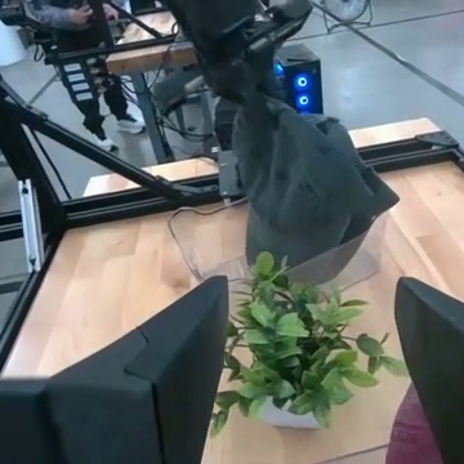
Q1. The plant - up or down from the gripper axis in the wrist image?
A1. down

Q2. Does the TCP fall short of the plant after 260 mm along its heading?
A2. no

